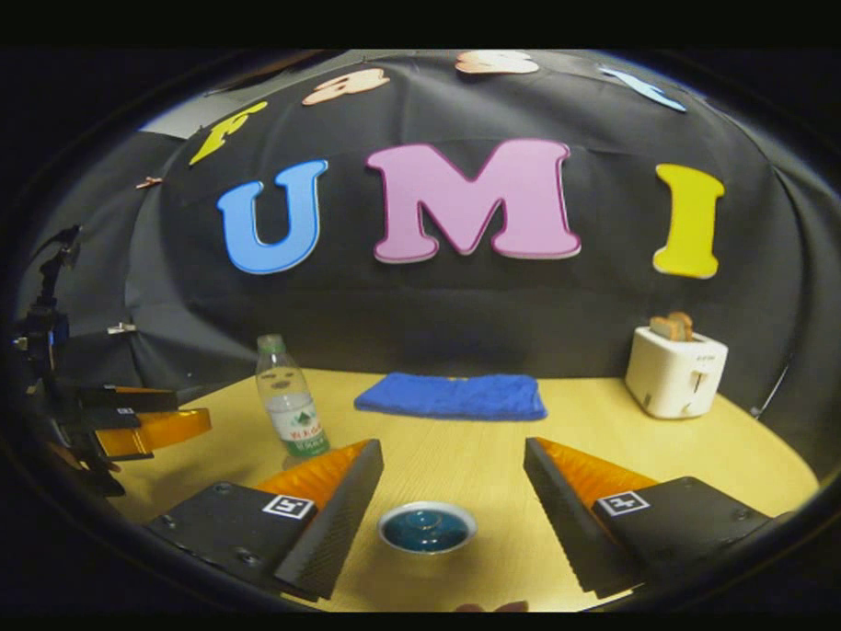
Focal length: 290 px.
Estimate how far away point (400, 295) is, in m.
0.614
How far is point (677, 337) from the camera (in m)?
0.422
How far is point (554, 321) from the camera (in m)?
0.589
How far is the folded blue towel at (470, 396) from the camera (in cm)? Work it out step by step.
Physical size ≈ 35.5 cm
Endpoints: (359, 395), (540, 398)
Size in pixels = √((540 − 359)² + (398 − 395)²) = 181 px
Distance = focal length × physical size ÷ size in pixels = 290 × 35.5 ÷ 181 = 56.9 cm
